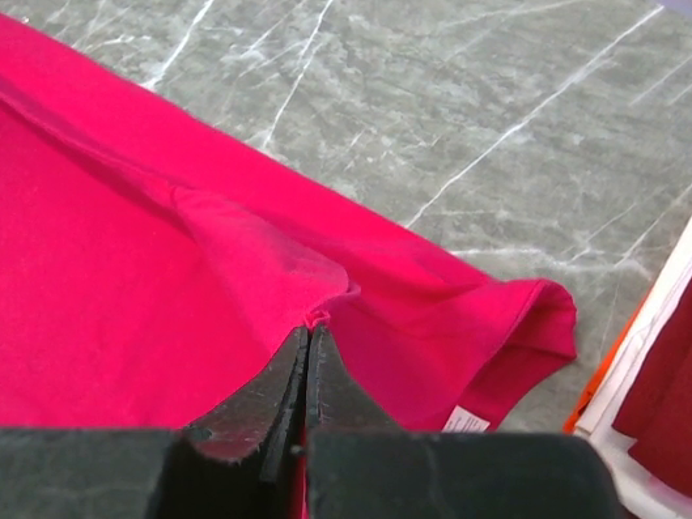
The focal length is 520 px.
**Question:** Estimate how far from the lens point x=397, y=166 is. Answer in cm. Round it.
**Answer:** roughly 38 cm

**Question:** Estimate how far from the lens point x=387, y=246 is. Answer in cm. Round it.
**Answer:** roughly 35 cm

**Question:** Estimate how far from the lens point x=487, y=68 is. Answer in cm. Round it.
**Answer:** roughly 40 cm

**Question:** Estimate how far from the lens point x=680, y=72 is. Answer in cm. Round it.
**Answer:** roughly 38 cm

